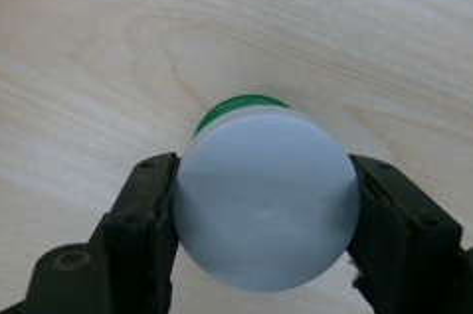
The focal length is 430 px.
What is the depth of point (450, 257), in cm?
7.0
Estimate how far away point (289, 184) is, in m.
0.088
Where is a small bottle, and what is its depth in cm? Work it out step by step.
Position in the image: (268, 194)
Edge pixels: (183, 157), (349, 240)
Span in the image = √((349 − 183)² + (240 − 157)²) = 186 px
True span ≈ 3.9 cm
Depth = focal length × true span ÷ span in the image = 430 × 3.9 ÷ 186 = 9.0 cm
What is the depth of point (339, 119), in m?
0.153
